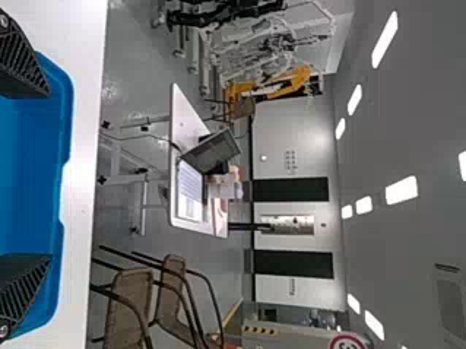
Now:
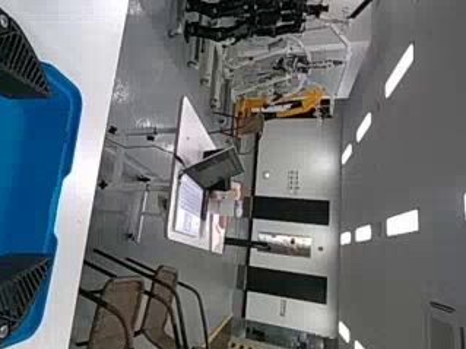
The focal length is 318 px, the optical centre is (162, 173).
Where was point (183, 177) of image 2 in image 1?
[181, 163]
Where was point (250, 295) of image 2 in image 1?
[258, 278]
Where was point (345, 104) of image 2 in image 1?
[334, 79]
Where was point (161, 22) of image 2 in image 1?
[143, 13]
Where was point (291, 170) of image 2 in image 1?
[287, 150]
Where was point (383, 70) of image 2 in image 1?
[369, 41]
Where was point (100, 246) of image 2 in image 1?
[105, 242]
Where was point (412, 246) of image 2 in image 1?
[414, 212]
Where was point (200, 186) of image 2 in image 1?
[199, 171]
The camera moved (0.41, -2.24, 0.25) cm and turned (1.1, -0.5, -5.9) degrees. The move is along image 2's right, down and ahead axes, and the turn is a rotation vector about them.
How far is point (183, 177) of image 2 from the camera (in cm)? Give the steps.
Match in image 1: (181, 163)
Lens distortion: small
Corrected for the turn = (181, 163) rotated by (-1.1, 0.5, 5.9) degrees = (184, 171)
Shift in y = 171 - 177 = -6 px, too small to triangulate
Estimated depth ≈ 130.0 cm
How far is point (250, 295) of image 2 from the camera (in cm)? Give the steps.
Match in image 1: (258, 278)
Lens distortion: small
Corrected for the turn = (258, 278) rotated by (-1.1, 0.5, 5.9) degrees = (250, 295)
Shift in x = 250 - 250 = 0 px, too small to triangulate
Estimated depth ≈ 823.2 cm
